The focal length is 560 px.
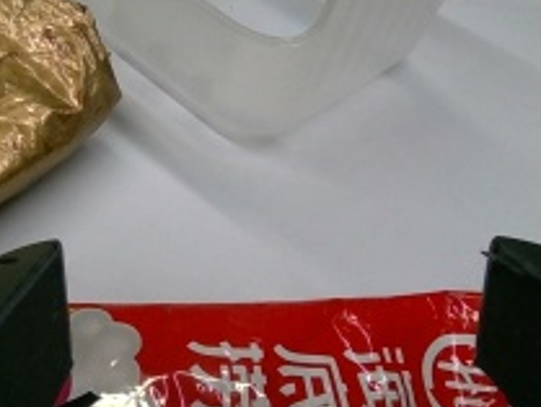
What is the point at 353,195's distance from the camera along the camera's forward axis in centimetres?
22.0

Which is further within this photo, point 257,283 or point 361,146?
point 361,146

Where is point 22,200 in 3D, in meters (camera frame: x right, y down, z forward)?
(-0.083, -0.001, 0.183)

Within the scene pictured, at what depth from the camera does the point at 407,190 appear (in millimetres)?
229

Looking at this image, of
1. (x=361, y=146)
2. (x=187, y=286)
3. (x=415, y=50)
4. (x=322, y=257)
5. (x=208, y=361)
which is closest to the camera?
(x=208, y=361)

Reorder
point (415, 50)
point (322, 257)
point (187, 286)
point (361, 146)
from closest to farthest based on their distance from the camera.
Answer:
point (187, 286), point (322, 257), point (361, 146), point (415, 50)

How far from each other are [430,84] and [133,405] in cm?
22.5

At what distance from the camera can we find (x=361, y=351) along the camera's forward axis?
5.50 inches

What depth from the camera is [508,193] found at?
0.242 m

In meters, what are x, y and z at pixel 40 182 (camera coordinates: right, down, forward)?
(-0.080, -0.007, 0.190)

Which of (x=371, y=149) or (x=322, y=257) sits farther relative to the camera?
(x=371, y=149)

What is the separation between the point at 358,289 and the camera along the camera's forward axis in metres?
0.191

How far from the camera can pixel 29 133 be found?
171 mm

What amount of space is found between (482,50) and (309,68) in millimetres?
161

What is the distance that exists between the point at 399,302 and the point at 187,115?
120 millimetres

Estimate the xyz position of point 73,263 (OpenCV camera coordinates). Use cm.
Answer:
(-6.2, 1.9, 17.2)

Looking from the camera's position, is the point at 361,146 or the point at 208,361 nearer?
the point at 208,361

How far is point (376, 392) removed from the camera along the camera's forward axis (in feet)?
0.437

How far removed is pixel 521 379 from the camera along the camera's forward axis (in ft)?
0.286

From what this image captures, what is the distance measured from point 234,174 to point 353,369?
0.325 feet

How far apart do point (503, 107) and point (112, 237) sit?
0.202 meters

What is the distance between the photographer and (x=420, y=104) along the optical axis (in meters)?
0.270

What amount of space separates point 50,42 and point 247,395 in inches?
5.45
